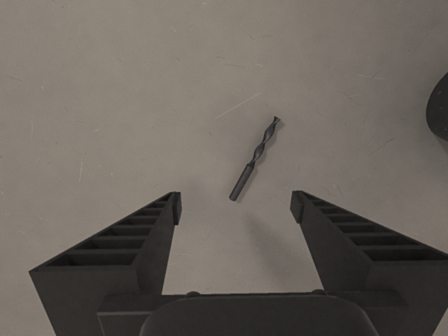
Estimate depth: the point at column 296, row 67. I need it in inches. 6.3 in
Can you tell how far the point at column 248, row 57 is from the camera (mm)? 156 mm
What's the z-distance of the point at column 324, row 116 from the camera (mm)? 172 mm
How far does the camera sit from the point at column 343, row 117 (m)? 0.173 m
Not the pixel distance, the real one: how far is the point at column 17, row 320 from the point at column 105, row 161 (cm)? 21.5 cm
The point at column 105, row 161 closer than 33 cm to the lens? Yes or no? yes
